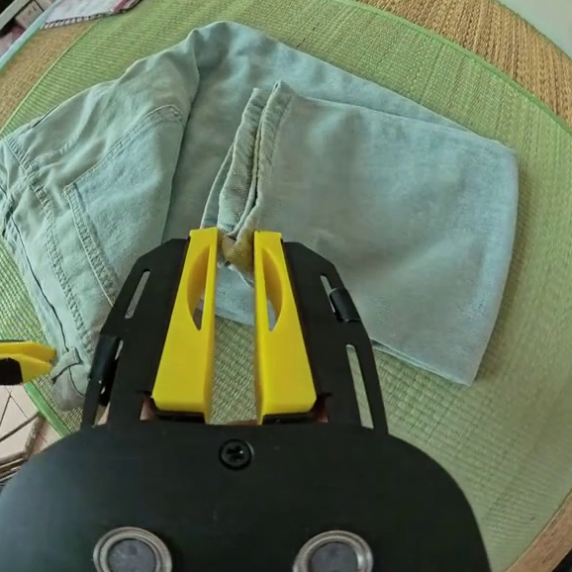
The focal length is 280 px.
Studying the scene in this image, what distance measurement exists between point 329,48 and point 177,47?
238 mm

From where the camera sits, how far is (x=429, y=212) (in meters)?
0.29

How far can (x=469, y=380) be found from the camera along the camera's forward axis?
290mm

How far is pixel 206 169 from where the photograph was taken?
286 mm

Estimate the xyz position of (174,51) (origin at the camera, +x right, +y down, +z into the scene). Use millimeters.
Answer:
(-156, -346, 292)

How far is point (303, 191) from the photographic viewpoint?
27.8 centimetres

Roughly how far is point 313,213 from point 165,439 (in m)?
0.26

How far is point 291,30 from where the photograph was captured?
1.071ft

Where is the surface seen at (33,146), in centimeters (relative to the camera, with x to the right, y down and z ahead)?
(-38.5, -20.1, 27.0)

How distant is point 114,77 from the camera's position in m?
0.33

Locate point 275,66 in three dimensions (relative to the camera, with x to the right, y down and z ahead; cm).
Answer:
(-0.3, -30.0, 30.7)

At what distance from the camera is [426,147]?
29.0 cm

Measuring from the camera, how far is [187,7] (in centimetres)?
33.7

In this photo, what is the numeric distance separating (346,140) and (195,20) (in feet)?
1.28

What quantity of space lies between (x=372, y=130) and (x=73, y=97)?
1.471 feet

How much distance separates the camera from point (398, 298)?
0.959ft

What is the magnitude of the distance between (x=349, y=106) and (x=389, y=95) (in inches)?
2.86

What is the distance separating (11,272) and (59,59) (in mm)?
498
